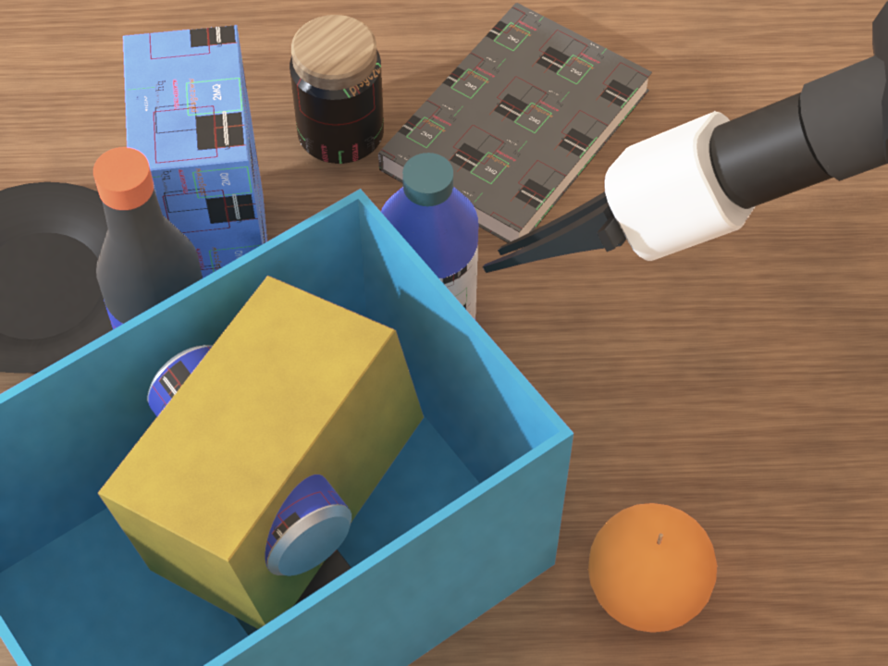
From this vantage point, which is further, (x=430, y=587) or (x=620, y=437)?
(x=620, y=437)

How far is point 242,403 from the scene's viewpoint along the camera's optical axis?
87.9 centimetres

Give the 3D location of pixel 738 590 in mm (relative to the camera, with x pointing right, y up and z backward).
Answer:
(181, -158, -1004)

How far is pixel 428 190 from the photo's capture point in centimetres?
95.8

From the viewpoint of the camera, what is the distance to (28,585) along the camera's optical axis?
1.002 m

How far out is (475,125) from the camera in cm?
117.0

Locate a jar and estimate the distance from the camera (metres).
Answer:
[337,89], 1.105 metres

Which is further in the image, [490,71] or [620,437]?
[490,71]

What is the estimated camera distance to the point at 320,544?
0.871 metres

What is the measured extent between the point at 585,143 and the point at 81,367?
0.426 m

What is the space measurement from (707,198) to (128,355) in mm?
333

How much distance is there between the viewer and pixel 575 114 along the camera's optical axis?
3.856 feet

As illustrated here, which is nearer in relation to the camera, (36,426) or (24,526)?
(36,426)

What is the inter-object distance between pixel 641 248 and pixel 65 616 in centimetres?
41.2

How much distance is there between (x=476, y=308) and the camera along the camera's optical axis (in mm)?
1112

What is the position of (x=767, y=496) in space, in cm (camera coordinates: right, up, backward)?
(20.5, -10.4, -103.8)

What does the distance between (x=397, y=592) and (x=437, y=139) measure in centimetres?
39.8

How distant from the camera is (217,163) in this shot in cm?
95.5
